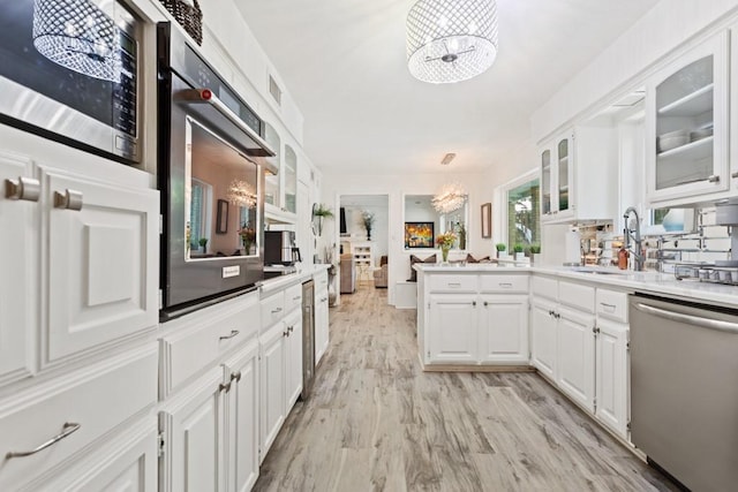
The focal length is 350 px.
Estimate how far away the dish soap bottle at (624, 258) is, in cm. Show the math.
Edge pixels: (624, 246), (622, 269)
Actual size ≈ 18.0 cm
Size in the image = √((624 - 622)² + (269 - 246)²) = 23 px
Distance from the camera = focal length · actual size / size in the image = 350 · 18.0 / 23 = 273.9 cm
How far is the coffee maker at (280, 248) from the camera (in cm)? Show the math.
Edge pixels: (263, 257), (301, 257)
Actual size ≈ 30.8 cm
Size in the image = 301 - 263 = 38 px
Distance from the camera = focal length · actual size / size in the image = 350 · 30.8 / 38 = 283.7 cm
